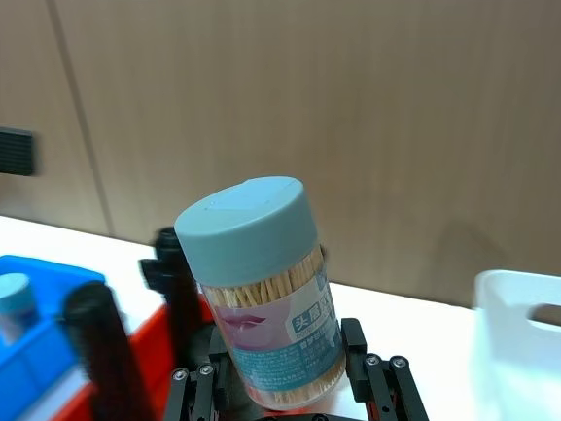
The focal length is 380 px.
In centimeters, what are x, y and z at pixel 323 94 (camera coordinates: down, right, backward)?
(-13.6, 5.0, -45.1)

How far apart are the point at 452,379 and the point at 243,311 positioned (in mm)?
368

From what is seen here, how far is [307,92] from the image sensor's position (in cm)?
45.6

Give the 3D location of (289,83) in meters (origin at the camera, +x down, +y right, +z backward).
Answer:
(-0.152, 0.010, -0.460)

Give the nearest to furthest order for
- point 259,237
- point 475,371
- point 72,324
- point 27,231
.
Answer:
1. point 259,237
2. point 72,324
3. point 475,371
4. point 27,231

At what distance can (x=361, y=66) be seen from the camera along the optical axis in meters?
0.423

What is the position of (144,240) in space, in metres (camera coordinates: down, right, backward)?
(0.053, -0.238, -0.667)

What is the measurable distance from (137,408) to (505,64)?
0.458m

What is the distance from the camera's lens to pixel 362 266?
531 mm

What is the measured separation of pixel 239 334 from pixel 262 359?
1.2 centimetres

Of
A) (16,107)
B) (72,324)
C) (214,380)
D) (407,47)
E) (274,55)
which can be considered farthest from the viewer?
(16,107)

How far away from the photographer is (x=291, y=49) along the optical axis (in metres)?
0.442

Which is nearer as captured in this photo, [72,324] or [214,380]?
[214,380]

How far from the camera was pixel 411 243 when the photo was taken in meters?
0.490

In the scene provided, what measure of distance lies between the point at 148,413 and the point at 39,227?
57.9 centimetres

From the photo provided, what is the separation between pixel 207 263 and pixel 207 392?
48mm

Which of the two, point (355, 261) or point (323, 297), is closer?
point (323, 297)

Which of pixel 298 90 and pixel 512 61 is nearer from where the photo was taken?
pixel 512 61

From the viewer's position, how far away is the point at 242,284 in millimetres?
115

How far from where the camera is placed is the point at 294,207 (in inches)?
4.62

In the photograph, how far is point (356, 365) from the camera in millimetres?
138

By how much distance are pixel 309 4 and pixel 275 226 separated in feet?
1.248

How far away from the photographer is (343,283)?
55.4cm
